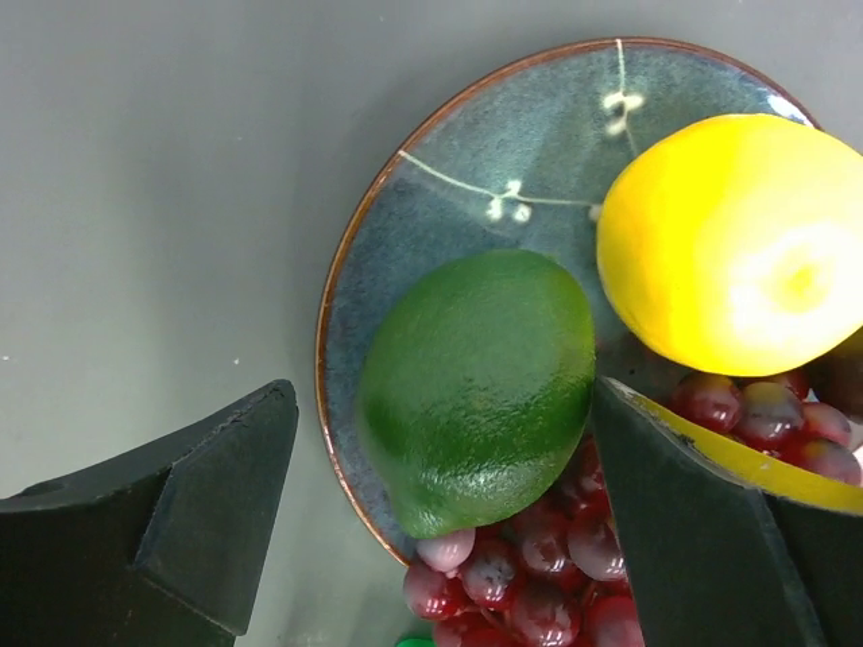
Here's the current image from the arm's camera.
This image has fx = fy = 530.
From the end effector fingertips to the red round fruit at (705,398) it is 8 cm.
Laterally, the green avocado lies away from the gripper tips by 1 cm to the right.
